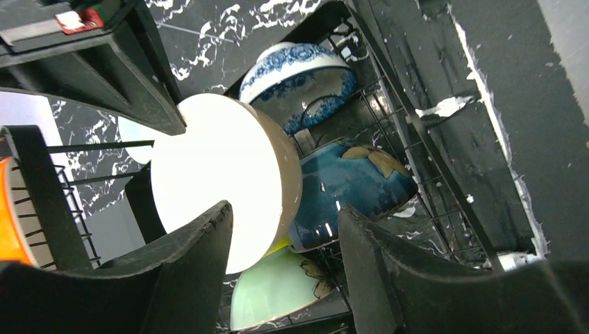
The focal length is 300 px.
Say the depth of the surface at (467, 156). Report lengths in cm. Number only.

27.7

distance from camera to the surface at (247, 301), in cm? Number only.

28.9

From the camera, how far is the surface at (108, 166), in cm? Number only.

59.9

